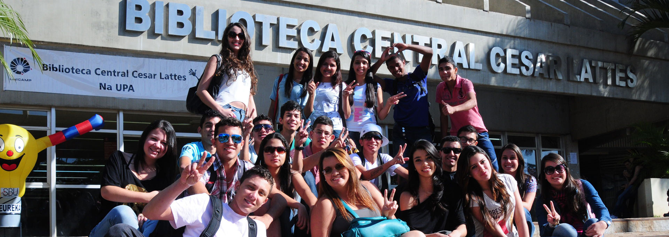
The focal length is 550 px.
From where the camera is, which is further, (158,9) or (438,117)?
(438,117)

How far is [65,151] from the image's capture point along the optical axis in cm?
1030

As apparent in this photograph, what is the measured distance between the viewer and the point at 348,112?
19.7ft

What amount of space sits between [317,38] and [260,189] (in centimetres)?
655

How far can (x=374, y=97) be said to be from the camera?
20.5 ft

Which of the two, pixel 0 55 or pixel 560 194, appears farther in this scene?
pixel 0 55

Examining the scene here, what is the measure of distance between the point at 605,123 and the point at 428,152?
40.9 ft

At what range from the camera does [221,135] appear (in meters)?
4.05

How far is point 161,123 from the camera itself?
4199 mm

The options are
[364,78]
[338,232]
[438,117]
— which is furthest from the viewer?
[438,117]

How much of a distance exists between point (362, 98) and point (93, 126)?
14.4ft

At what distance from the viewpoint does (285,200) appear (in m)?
4.15

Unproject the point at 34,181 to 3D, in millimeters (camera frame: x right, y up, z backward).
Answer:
(-5304, -1119, -9812)

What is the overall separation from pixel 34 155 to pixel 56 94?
2215 millimetres

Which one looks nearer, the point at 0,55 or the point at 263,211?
the point at 263,211

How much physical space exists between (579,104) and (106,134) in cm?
1239

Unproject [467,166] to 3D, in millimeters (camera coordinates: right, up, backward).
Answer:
(1107, -400, -4633)

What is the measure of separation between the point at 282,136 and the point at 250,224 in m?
1.04

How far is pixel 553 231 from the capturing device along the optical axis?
16.4 feet

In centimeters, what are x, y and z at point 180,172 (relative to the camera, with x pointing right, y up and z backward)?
(-119, -42, -428)

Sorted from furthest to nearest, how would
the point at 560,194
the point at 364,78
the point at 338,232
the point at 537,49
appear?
1. the point at 537,49
2. the point at 364,78
3. the point at 560,194
4. the point at 338,232

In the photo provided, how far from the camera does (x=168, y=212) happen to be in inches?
126

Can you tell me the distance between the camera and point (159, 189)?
414 centimetres
